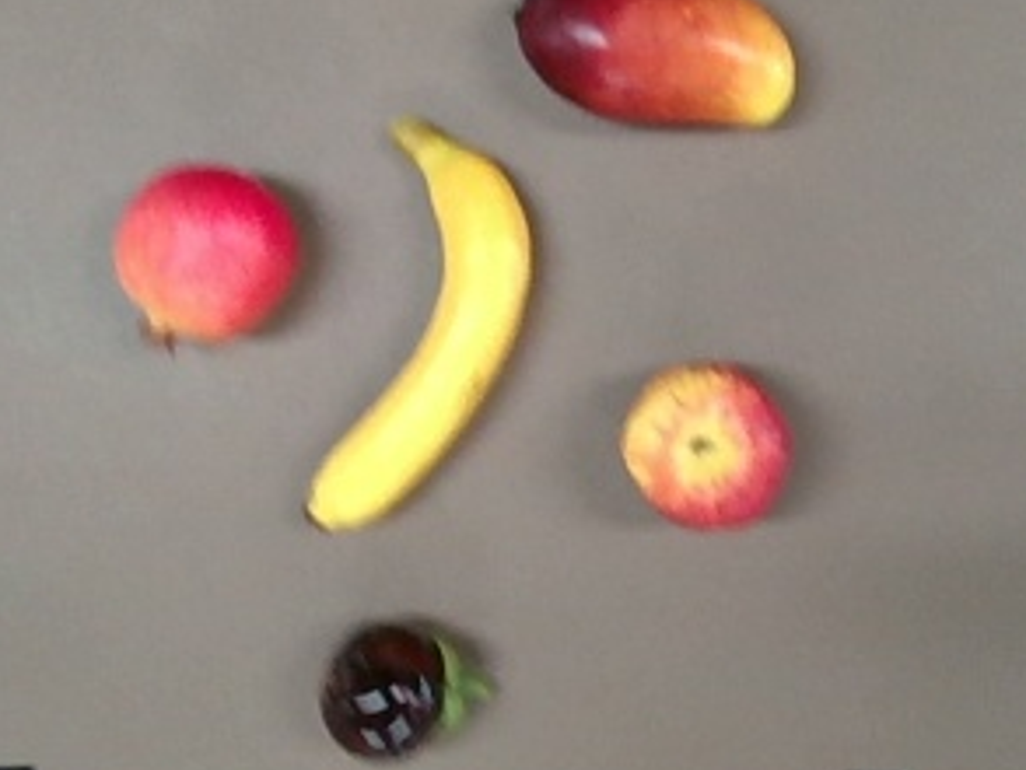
Q: What would you say the width of the larger plain red fruit at 208,250 is?
A: 8.0 cm
Q: Give your best guess for how wide the apple at 705,432 is.
A: 6.8 cm
Q: If I drew a straight line from the apple at 705,432 to the banana at 386,456, how long would it be?
A: 14.5 cm
Q: how far away is the banana at 386,456 from the camera in this shot
A: 60.9 cm
